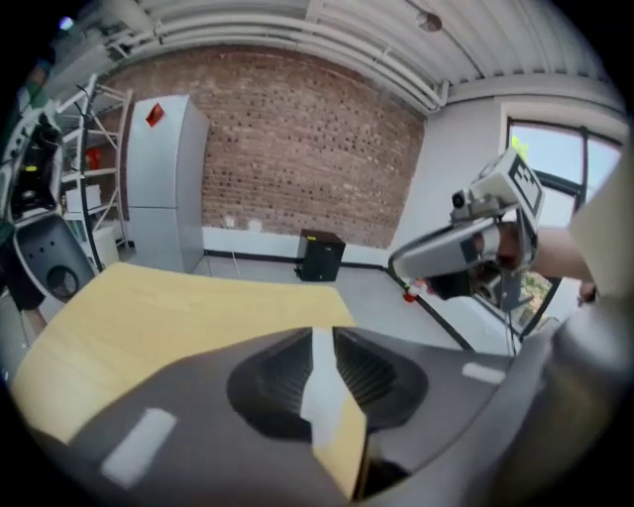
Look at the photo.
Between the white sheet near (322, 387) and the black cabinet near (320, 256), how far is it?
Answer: 137.0 cm
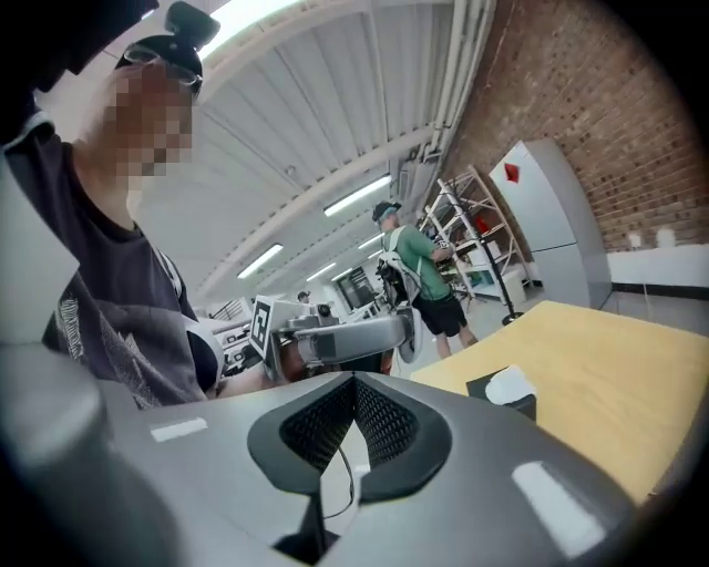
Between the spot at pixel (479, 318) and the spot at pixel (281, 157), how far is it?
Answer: 324.4 cm
